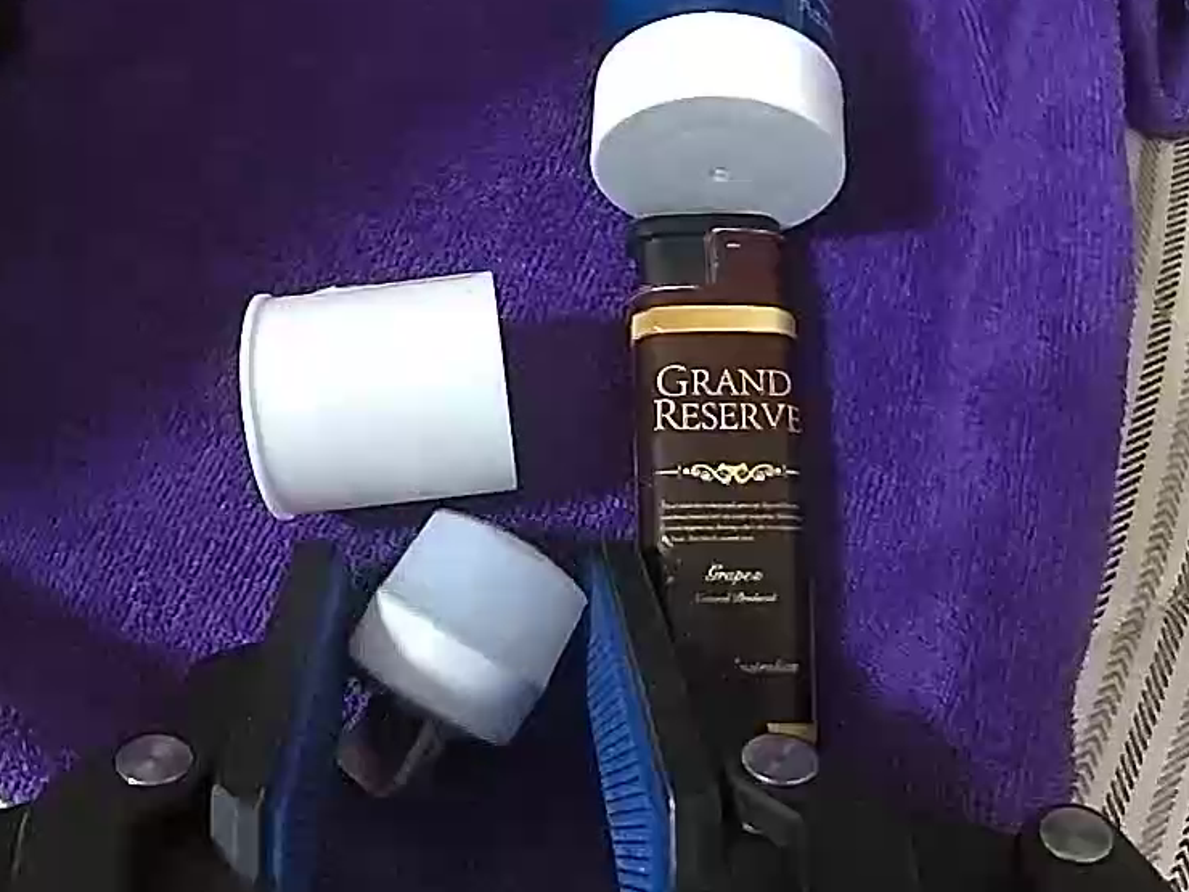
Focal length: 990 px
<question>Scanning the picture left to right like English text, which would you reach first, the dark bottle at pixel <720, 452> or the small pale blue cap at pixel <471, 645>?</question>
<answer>The small pale blue cap</answer>
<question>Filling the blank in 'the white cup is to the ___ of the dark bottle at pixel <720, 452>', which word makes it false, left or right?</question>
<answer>Right</answer>
